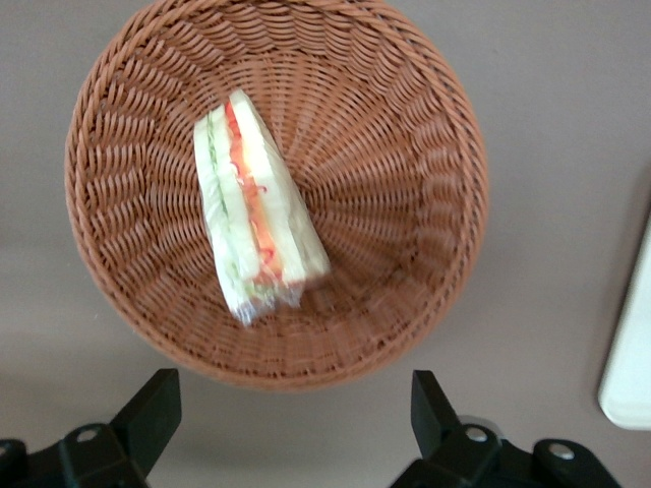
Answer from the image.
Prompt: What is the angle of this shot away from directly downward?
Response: 16°

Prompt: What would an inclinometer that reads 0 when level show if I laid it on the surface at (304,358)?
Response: 59°

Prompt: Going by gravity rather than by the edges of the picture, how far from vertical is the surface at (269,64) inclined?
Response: 79°

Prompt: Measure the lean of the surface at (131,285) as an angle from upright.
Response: 27°

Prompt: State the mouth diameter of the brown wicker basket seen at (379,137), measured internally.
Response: 275mm

